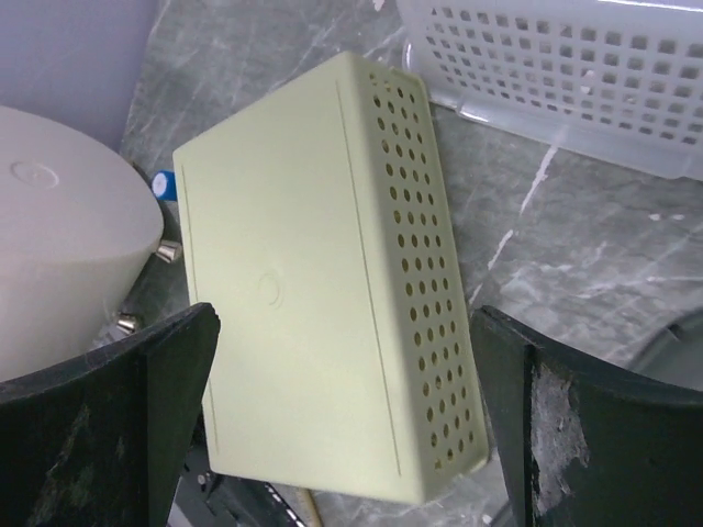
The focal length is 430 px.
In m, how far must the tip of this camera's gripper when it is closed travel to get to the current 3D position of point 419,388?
0.116

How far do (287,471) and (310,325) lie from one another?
102 mm

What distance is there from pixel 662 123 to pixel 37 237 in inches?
17.50

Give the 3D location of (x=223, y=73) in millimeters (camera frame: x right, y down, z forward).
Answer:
(-143, -197, 451)

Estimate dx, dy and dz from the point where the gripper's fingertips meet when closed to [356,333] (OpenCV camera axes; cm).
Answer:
(0.1, 2.6, 10.4)

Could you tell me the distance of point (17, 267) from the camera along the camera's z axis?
0.335 meters

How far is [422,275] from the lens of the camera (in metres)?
0.266

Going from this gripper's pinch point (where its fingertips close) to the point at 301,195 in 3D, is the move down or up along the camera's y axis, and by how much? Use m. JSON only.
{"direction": "up", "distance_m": 0.058}

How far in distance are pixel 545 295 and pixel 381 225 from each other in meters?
0.119

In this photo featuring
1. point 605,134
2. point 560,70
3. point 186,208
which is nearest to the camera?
point 560,70

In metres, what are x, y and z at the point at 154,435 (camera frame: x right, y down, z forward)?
(-0.048, 0.041, 0.101)

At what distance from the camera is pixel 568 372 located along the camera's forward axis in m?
0.086

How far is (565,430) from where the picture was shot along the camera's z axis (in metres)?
0.086

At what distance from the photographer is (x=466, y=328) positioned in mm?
299

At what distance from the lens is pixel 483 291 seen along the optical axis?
0.983 ft

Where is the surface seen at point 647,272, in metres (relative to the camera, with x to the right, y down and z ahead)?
(0.166, 0.007, 0.246)

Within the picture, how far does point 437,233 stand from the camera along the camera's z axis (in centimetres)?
29.0

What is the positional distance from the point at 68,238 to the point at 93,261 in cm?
2.8

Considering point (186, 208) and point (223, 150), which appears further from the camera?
point (186, 208)

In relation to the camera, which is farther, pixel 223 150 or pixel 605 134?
pixel 223 150

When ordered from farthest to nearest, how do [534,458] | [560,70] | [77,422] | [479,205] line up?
1. [479,205]
2. [560,70]
3. [534,458]
4. [77,422]

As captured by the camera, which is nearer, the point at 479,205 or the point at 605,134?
the point at 605,134

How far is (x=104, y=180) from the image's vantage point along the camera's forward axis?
1.519 ft

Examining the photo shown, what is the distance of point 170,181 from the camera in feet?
1.317

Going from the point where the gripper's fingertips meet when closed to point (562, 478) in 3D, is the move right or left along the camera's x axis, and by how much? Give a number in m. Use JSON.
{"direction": "right", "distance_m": 0.044}

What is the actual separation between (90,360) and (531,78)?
0.243 metres

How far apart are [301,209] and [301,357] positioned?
95 mm
